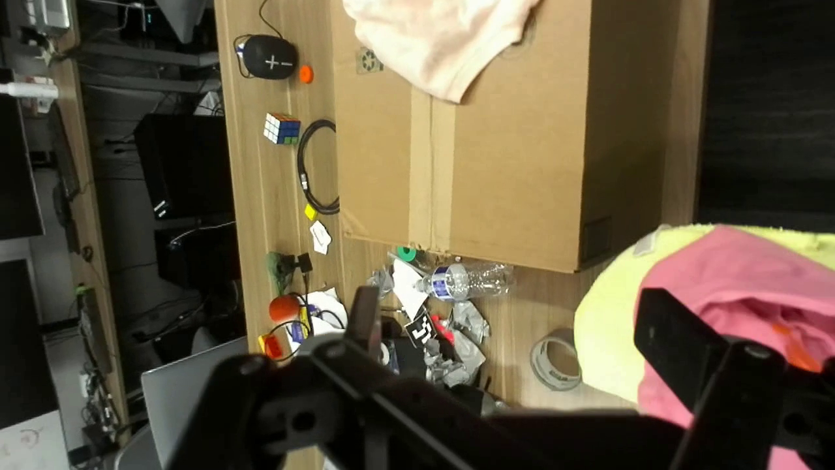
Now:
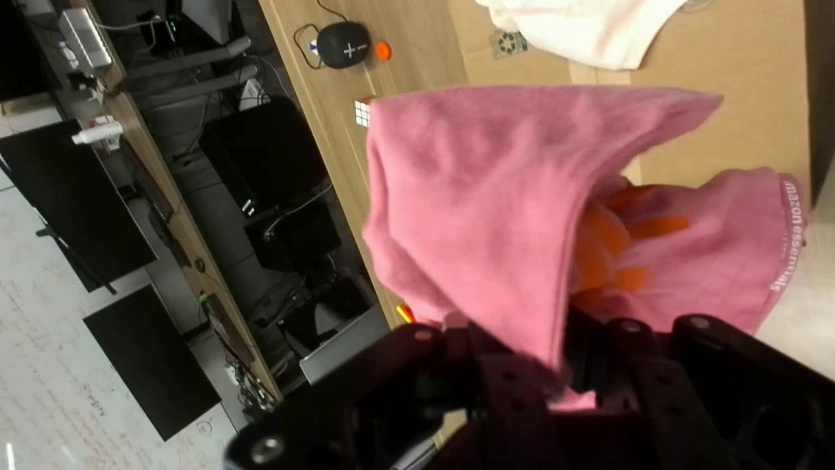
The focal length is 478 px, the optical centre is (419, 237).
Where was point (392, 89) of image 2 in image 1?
[306, 112]
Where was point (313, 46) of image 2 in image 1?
[240, 49]
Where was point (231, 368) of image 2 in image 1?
[85, 376]
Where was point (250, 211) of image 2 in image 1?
[161, 213]
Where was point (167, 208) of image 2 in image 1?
[75, 185]
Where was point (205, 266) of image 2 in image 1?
[92, 256]
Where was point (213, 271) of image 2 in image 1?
[99, 263]
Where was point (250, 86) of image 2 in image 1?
[209, 98]
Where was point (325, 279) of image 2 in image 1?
[225, 308]
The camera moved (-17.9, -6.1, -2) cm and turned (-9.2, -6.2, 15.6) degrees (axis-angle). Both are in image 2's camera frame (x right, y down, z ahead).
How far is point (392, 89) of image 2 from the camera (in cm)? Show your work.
Same point in image 1: (306, 112)
Lens distortion: small
Without the rotation = (306, 112) rotated by (9.2, 6.2, -15.6) degrees = (314, 61)
Disparity in x = 314 - 392 = -78 px
Pixels from centre = 314 - 419 = -105 px
Depth = (focal length * move right - pixels from centre * move ahead) / disparity = (478 * (-17.9) - (-105) * (-2)) / (-78) = (-8556.2 - 210) / (-78) = -8766.2 / (-78) = 112.4 cm
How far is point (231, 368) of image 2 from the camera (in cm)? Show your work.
Same point in image 1: (85, 376)
Lens distortion: small
Without the rotation = (85, 376) rotated by (9.2, 6.2, -15.6) degrees = (202, 359)
Disparity in x = 202 - 231 = -29 px
Pixels from centre = 202 - 419 = -217 px
Depth = (focal length * move right - pixels from centre * move ahead) / disparity = (478 * (-17.9) - (-217) * (-2)) / (-29) = (-8556.2 - 434) / (-29) = -8990.2 / (-29) = 310.0 cm
